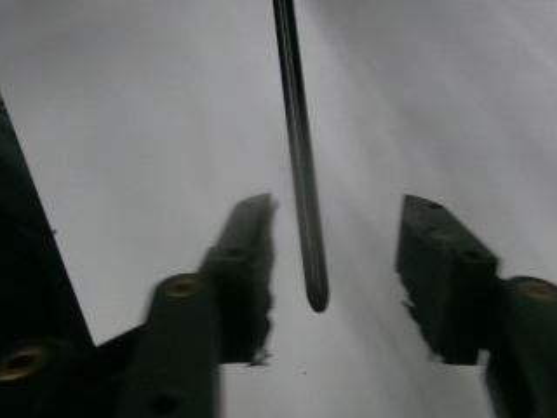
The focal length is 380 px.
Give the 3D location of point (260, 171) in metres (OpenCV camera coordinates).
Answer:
(-0.010, -0.020, 0.206)

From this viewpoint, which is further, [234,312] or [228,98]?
[228,98]

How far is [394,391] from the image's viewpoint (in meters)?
0.167

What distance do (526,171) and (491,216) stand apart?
0.030 meters

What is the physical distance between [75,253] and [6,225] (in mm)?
79

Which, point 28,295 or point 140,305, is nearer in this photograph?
point 140,305

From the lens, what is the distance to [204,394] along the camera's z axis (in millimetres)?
50

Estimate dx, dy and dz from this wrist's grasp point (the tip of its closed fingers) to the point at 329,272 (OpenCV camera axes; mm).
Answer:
(11, 25, 74)

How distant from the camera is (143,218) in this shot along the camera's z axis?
0.211 m

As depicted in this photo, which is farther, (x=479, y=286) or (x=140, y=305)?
(x=140, y=305)

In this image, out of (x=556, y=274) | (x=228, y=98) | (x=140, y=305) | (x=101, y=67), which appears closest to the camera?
(x=556, y=274)

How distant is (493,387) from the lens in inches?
2.67

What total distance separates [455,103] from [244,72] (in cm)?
11.9

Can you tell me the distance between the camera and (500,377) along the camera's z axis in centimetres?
6.5

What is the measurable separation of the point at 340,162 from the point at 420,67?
7.1cm

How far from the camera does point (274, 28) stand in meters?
0.227

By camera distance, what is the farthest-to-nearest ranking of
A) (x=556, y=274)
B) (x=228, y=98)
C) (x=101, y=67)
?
1. (x=101, y=67)
2. (x=228, y=98)
3. (x=556, y=274)

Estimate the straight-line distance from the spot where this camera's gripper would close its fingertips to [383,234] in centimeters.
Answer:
8.3

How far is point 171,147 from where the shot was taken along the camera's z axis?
0.719 feet

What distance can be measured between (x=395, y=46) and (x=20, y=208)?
0.867 feet

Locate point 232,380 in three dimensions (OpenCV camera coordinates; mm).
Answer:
(-22, 82, 181)

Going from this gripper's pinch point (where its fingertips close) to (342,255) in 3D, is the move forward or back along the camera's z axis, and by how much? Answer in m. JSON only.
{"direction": "forward", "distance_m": 0.075}

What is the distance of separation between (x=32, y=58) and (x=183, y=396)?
0.280m

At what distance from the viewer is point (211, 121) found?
8.62 inches

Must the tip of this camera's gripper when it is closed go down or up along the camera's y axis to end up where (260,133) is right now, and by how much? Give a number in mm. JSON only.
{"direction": "up", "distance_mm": 49}

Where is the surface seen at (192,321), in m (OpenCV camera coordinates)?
(-0.014, 0.019, 0.064)

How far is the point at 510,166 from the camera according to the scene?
0.599 ft
